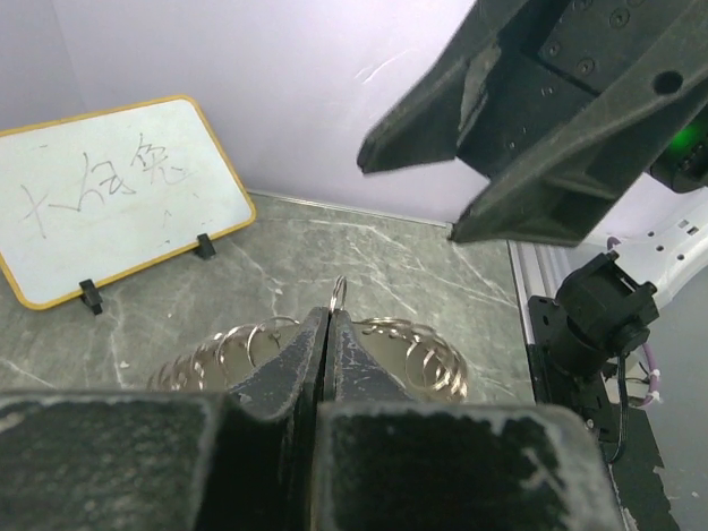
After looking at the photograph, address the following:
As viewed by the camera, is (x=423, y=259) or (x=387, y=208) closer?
(x=423, y=259)

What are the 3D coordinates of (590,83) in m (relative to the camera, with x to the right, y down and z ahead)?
(0.091, -0.070, 0.170)

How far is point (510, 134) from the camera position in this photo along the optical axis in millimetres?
192

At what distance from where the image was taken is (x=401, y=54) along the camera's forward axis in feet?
1.982

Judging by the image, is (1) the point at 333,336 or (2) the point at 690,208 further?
(2) the point at 690,208

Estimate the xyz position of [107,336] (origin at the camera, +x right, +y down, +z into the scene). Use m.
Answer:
(-0.277, 0.080, 0.490)

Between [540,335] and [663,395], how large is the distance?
0.150m

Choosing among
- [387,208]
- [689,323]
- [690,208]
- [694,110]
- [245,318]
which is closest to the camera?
[694,110]

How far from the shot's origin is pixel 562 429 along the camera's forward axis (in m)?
0.035

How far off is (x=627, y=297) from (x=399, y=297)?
26.1cm

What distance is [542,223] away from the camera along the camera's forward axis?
0.166m

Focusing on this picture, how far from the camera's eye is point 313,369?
0.307 feet

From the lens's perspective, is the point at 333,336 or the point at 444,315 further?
the point at 444,315

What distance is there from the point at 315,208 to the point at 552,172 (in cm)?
58.4

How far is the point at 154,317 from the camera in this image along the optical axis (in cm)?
51.6

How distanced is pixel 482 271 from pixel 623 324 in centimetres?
23.7

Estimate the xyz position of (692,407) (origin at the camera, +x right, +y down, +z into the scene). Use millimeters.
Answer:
(394, 165, 513)

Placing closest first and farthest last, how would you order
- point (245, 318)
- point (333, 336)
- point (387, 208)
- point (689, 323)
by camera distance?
point (333, 336) → point (245, 318) → point (689, 323) → point (387, 208)

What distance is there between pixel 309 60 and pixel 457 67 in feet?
1.734

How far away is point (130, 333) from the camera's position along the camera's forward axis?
49.7cm

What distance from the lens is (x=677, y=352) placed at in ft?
1.881

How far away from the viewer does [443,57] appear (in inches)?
6.16

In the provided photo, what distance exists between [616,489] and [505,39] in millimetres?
447
